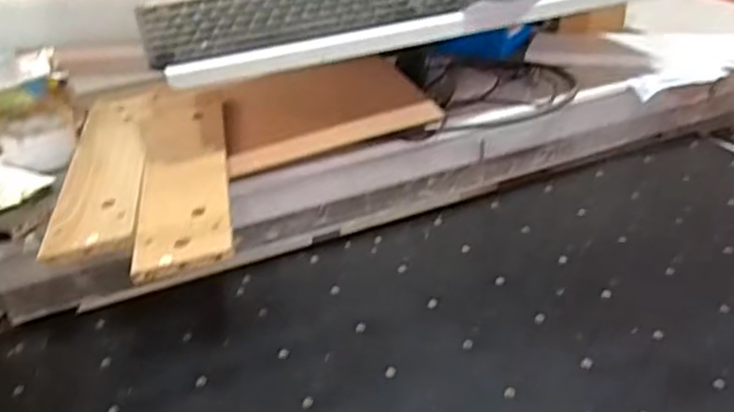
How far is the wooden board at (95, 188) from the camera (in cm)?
80.1
